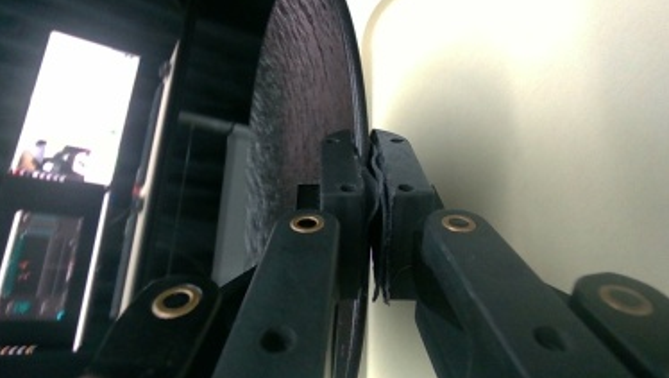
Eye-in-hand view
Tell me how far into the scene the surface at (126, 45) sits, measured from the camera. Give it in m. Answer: 1.75
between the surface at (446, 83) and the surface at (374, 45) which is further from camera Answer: surface at (374, 45)
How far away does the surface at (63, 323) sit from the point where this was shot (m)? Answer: 1.43
